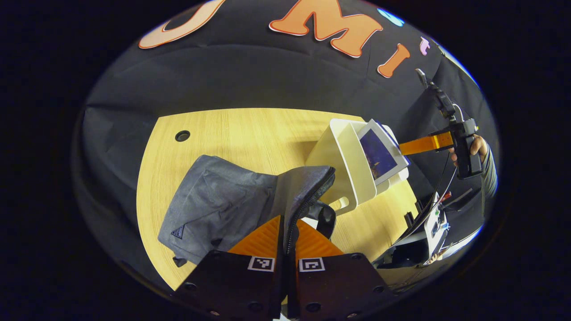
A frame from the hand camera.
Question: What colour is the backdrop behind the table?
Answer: Black

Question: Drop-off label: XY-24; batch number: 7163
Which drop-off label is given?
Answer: The drop-off label is XY-24.

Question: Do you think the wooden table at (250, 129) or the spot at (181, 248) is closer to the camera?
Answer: the spot at (181, 248)

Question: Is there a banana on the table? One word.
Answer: No

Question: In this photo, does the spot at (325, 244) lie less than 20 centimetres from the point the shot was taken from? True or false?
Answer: true

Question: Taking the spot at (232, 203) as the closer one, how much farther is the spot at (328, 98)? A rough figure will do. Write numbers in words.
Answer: twenty-eight centimetres

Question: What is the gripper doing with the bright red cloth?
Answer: The cloth at the gripper is grey, not bright red.

